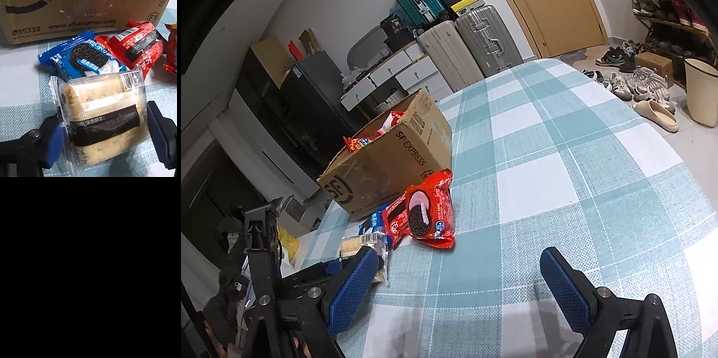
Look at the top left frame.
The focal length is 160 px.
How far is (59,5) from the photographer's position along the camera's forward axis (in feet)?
0.437

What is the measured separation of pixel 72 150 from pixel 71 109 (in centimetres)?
3.0

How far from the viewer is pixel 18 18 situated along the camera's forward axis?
0.132 m

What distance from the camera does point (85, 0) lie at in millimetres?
135

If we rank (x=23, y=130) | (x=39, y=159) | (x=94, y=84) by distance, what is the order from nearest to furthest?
(x=39, y=159)
(x=94, y=84)
(x=23, y=130)

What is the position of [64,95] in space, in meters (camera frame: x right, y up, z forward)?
(-0.015, -0.005, 0.098)

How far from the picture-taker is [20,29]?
0.145 m

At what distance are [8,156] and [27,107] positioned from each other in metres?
0.067

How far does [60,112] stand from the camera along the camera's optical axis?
104 millimetres

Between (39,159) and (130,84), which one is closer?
(39,159)

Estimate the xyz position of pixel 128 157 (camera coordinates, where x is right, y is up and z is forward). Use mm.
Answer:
(32, -60, 122)

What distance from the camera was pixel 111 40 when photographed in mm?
143

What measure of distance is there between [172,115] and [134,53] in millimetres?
75

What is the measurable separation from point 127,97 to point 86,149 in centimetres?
4.5

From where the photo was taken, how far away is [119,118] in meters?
0.102

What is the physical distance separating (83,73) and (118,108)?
0.127 feet

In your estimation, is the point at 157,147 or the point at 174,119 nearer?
the point at 157,147

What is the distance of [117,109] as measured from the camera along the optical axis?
4.00 inches

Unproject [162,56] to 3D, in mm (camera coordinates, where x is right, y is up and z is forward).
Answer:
(93, 38, 177)

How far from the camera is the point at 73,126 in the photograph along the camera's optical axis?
0.316 feet

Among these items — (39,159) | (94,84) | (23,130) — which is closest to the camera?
(39,159)

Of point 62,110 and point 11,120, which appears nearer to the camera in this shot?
point 62,110

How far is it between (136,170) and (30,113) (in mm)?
103
